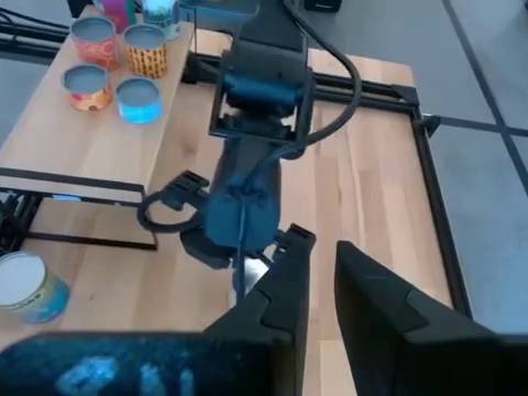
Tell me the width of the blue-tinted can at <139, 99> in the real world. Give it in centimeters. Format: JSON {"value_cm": 6}
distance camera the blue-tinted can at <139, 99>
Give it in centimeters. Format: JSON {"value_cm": 53}
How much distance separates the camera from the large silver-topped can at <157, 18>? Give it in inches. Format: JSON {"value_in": 23}
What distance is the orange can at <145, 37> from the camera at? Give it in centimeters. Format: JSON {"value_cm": 54}
